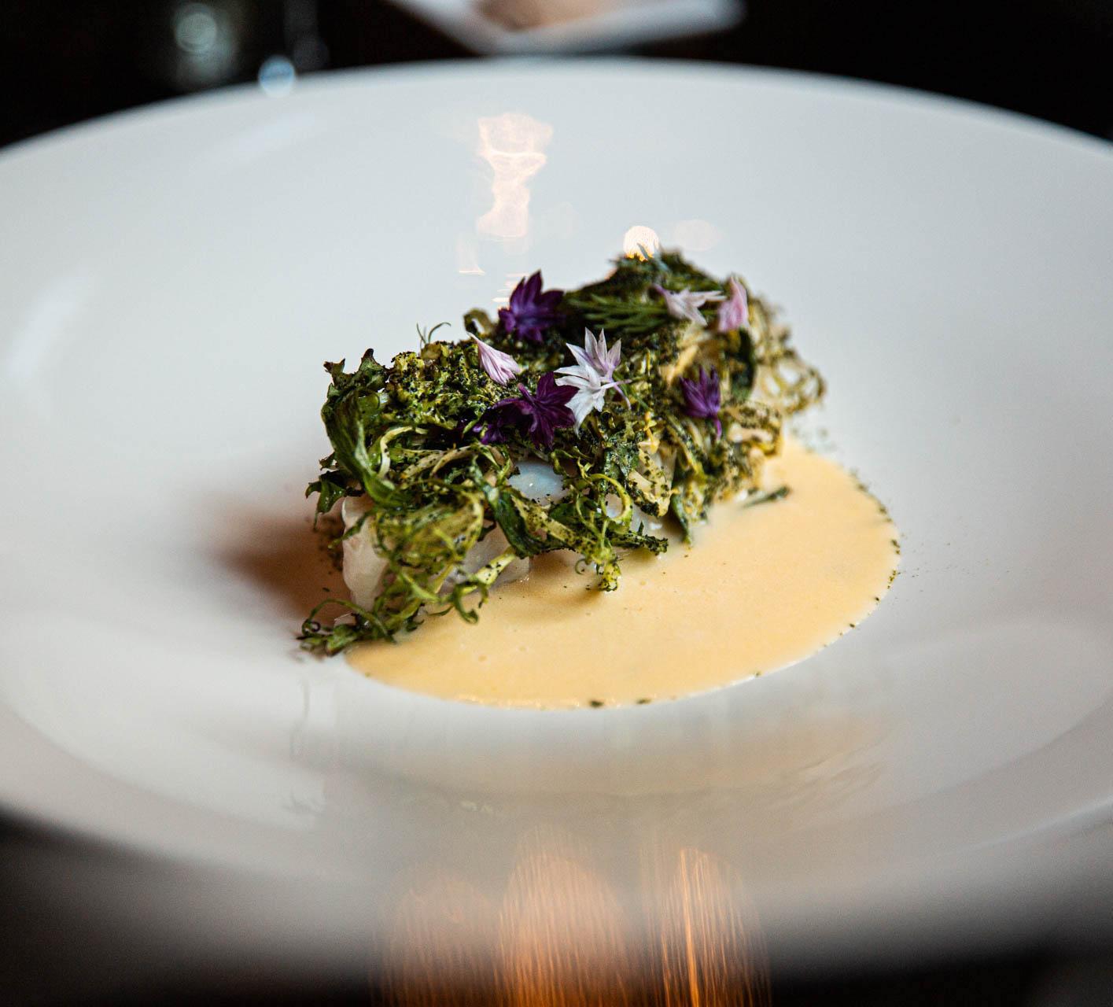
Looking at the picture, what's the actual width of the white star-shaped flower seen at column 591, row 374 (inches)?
0.5 in.
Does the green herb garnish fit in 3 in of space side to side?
Yes.
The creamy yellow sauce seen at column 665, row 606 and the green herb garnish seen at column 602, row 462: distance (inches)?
1.2 in.
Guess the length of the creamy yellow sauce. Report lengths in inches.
4.0 in.
